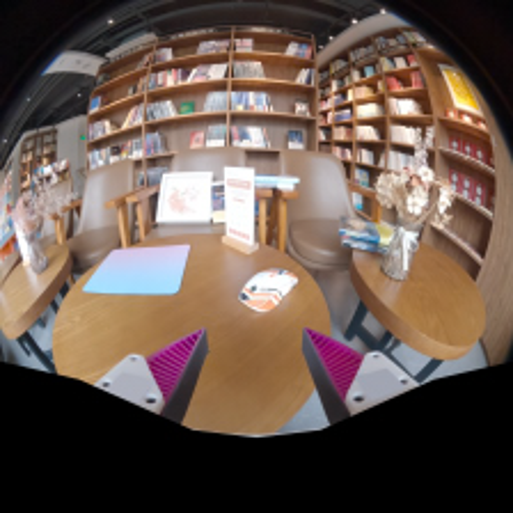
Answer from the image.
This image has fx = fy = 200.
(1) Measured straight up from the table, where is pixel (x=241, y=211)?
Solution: Pixel (x=241, y=211) is 3.9 inches above the table.
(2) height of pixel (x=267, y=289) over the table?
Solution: Measured up from the table, pixel (x=267, y=289) is at 1.3 inches.
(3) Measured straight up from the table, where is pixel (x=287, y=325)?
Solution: Relative to the table, the height of pixel (x=287, y=325) is 0.0 inches.
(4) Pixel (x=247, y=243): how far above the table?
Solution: Relative to the table, the height of pixel (x=247, y=243) is 0.7 inches.
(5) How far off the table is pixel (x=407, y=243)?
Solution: Pixel (x=407, y=243) is 4.1 inches above the table.
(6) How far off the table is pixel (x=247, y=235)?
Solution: Relative to the table, the height of pixel (x=247, y=235) is 1.6 inches.
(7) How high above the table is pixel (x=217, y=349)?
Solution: Measured up from the table, pixel (x=217, y=349) is at 0.0 inches.
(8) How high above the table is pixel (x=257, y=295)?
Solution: Measured up from the table, pixel (x=257, y=295) is at 1.0 inches.
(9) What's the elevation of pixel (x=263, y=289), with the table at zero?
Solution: Relative to the table, the height of pixel (x=263, y=289) is 1.3 inches.
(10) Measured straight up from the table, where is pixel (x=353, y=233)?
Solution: Pixel (x=353, y=233) is 1.5 inches above the table.
